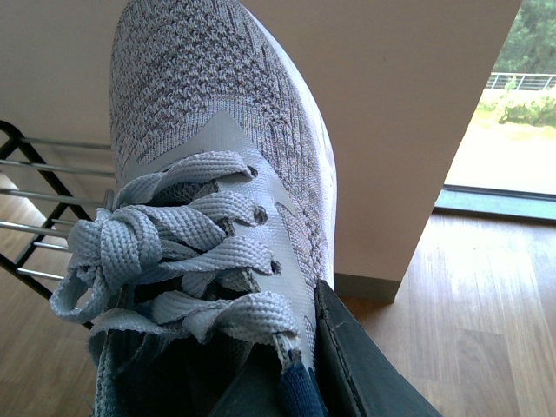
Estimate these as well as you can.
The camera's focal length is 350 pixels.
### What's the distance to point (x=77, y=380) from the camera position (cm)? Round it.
I'd say 83 centimetres.

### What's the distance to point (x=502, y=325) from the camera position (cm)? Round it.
I'd say 79 centimetres.

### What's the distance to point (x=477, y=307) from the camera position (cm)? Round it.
I'd say 82 centimetres.

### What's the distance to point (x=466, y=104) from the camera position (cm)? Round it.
I'd say 39 centimetres.

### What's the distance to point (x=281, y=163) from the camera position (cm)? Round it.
I'd say 11 centimetres.

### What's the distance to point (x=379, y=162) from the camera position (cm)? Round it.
I'd say 48 centimetres.

